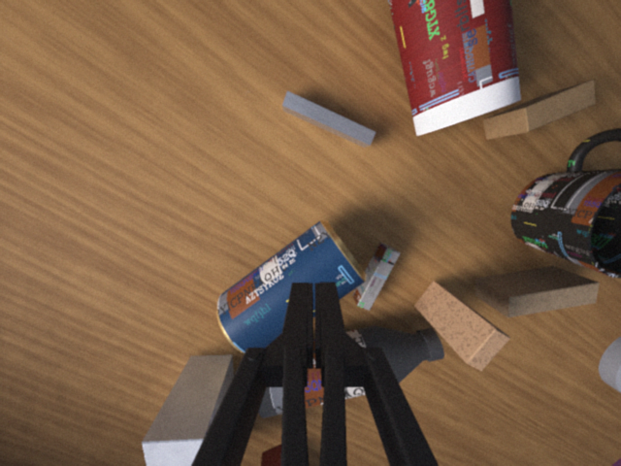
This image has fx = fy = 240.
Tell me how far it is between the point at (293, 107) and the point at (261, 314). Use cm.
16.8 centimetres
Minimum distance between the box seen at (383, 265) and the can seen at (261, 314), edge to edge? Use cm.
1.6 centimetres
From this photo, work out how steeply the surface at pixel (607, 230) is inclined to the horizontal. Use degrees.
86 degrees
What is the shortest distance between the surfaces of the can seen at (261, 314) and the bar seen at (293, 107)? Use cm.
7.4 centimetres
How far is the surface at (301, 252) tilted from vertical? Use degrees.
36 degrees
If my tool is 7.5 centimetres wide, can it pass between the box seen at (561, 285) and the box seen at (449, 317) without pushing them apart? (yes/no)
no
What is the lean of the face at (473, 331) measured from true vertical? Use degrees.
0 degrees
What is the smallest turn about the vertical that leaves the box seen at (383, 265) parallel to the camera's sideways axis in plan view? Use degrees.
66 degrees
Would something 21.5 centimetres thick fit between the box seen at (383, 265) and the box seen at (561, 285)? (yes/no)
no
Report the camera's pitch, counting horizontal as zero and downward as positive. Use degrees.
75 degrees
